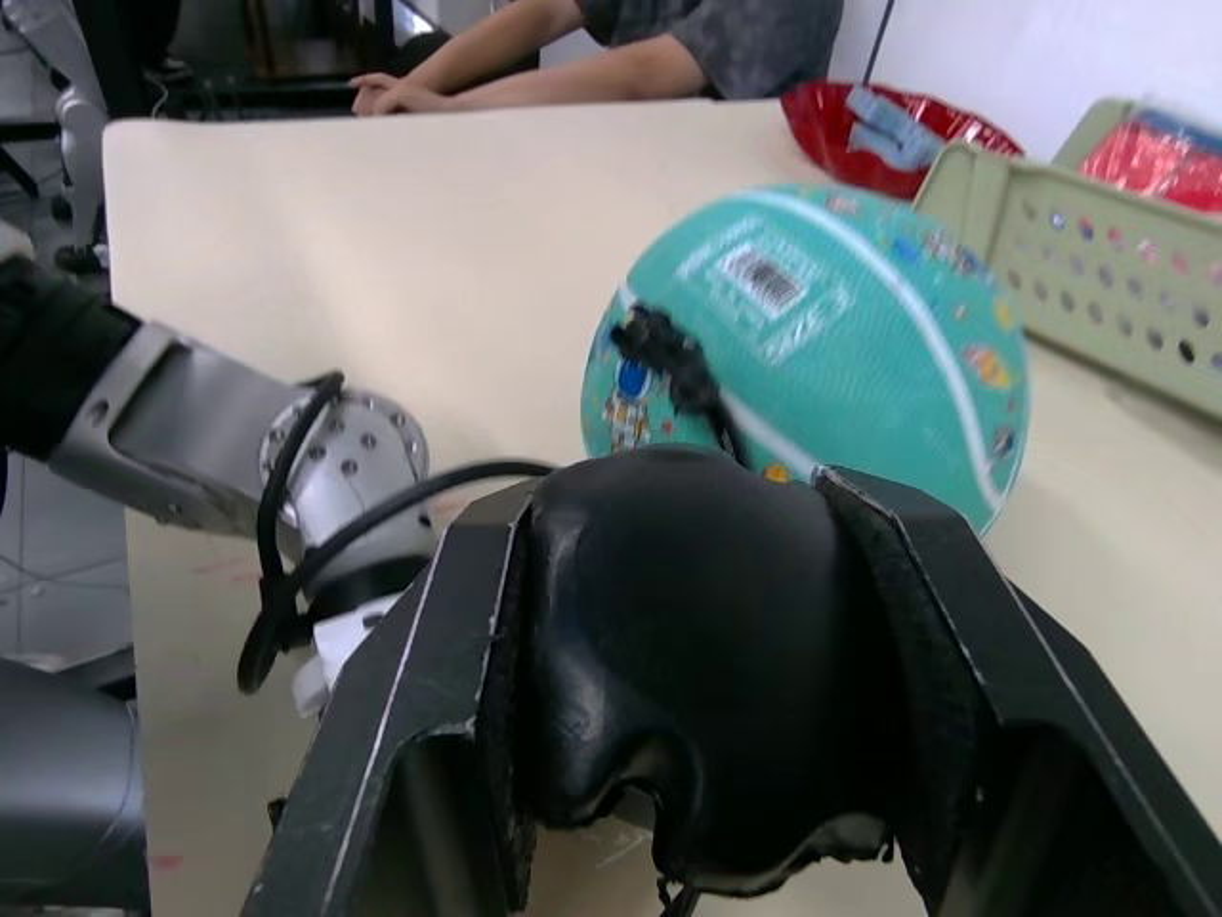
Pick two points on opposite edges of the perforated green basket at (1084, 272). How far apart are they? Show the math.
True size ≈ 10.2 cm
Edge pixels: (1054, 342), (1121, 192)
Size in pixels = √((1121 - 1054)² + (342 - 192)²) = 164 px
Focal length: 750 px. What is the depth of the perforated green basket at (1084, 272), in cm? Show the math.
Distance = focal length · true size / size in pixels = 750 · 10.2 / 164 = 46.6 cm
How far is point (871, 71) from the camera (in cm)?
98.0
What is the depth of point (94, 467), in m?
0.237
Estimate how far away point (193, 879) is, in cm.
22.4
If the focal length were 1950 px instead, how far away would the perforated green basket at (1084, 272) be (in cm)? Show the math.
Distance = focal length · true size / size in pixels = 1950 · 10.2 / 164 = 121.3 cm
